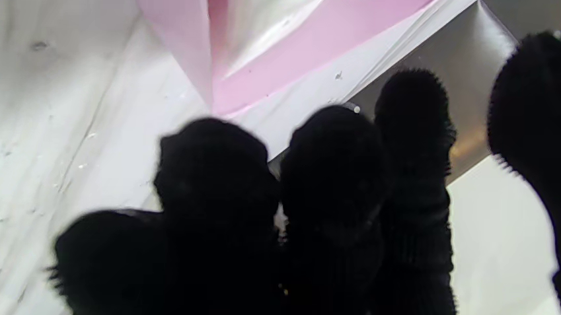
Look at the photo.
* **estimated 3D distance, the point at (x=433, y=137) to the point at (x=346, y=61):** 304 millimeters.
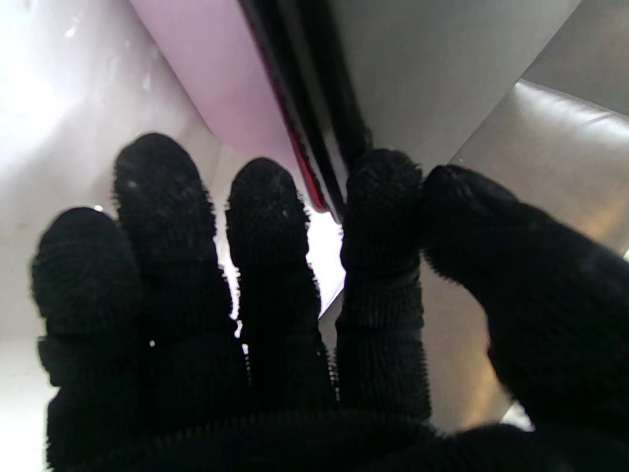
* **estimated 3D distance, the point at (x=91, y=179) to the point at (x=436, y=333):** 326 millimeters.
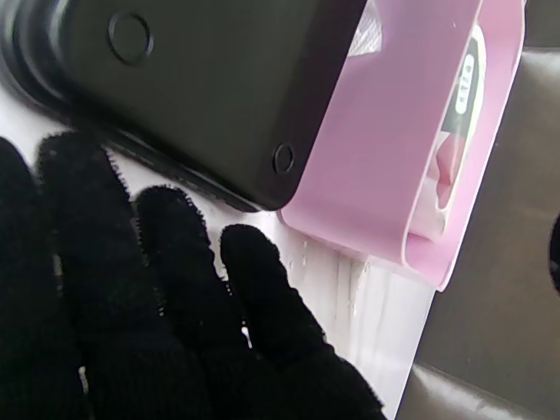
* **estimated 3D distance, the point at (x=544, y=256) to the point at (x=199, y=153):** 450 millimeters.
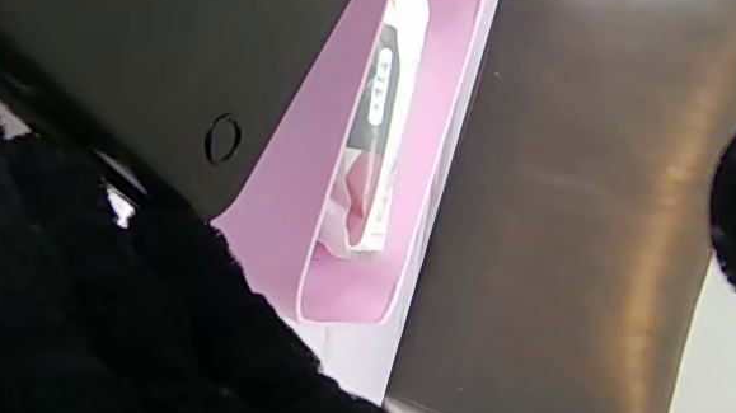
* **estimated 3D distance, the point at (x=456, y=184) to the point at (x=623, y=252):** 125 millimeters.
